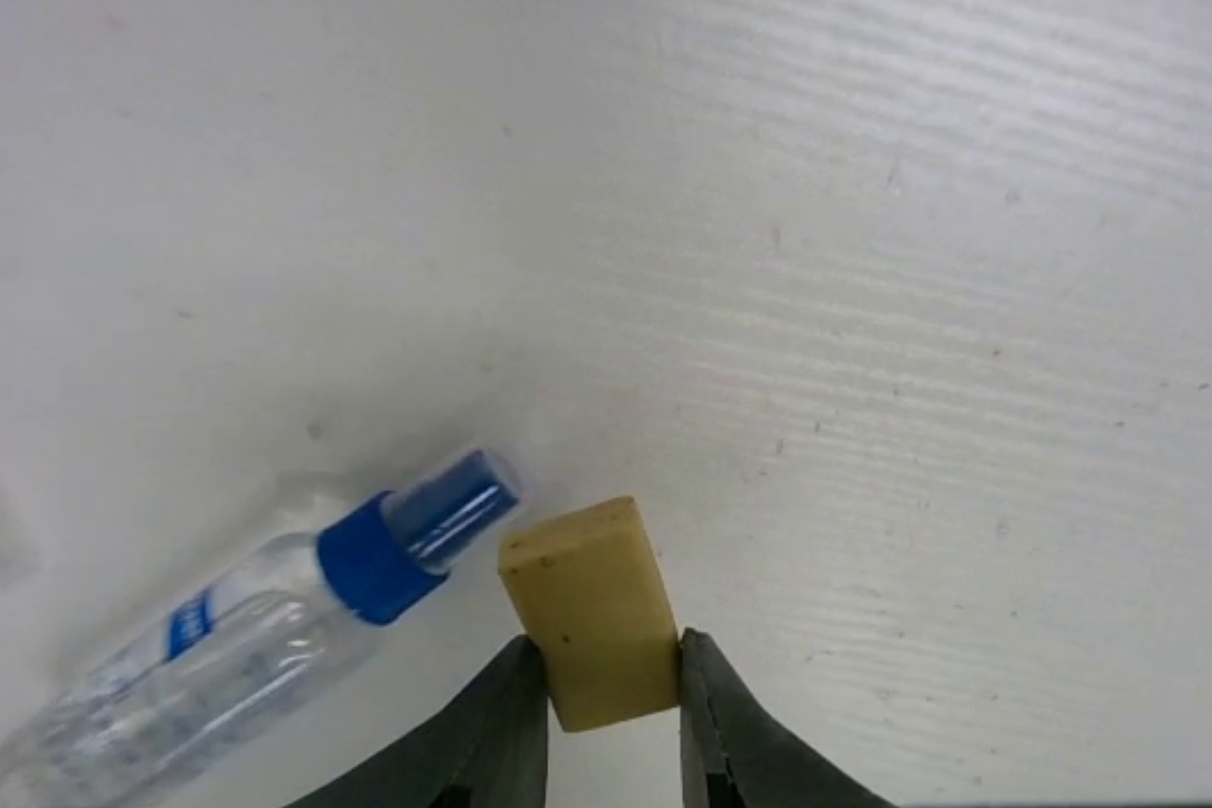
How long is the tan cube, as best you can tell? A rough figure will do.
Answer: 3 centimeters
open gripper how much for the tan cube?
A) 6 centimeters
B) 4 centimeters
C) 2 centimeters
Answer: C
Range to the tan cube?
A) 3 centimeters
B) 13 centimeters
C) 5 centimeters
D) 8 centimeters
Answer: B
